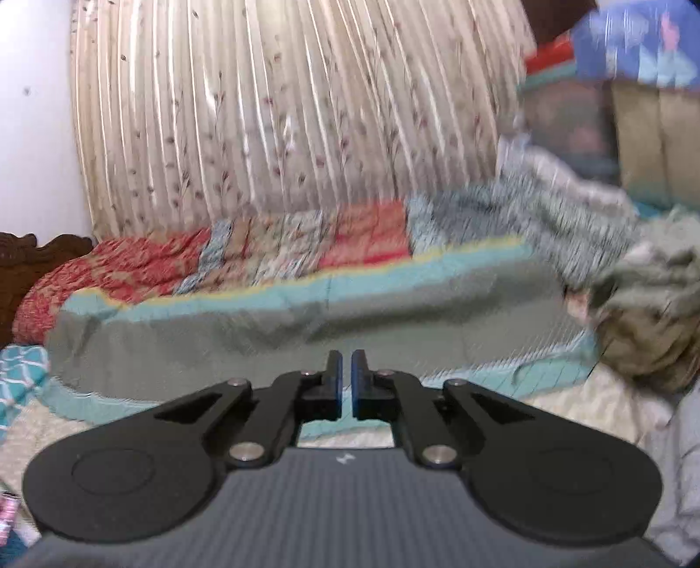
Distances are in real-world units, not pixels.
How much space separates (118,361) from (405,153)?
3.900ft

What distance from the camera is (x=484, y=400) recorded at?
3.10 inches

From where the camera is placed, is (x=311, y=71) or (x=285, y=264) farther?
(x=311, y=71)

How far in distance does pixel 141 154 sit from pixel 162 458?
5.218 feet

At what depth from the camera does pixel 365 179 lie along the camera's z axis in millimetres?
1246

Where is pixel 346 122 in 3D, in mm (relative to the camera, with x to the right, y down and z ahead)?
(16, -625, 1166)

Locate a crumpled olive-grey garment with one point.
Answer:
[647, 306]

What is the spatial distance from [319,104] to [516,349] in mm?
1121

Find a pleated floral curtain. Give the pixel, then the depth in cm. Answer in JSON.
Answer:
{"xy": [285, 109], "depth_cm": 115.1}

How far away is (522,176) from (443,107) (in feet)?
1.502

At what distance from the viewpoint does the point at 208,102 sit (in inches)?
44.45

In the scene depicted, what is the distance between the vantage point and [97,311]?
0.763m

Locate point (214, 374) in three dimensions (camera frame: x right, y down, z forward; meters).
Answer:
(-0.249, 0.177, 0.587)

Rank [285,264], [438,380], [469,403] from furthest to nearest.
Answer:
[285,264] → [438,380] → [469,403]

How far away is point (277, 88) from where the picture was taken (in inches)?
44.06

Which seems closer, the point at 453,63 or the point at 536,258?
the point at 536,258

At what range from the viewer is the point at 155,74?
108.4 cm

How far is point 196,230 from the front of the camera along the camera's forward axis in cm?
123.3

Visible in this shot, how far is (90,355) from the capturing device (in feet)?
2.157

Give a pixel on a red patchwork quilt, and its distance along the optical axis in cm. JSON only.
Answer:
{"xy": [131, 266], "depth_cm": 100.8}
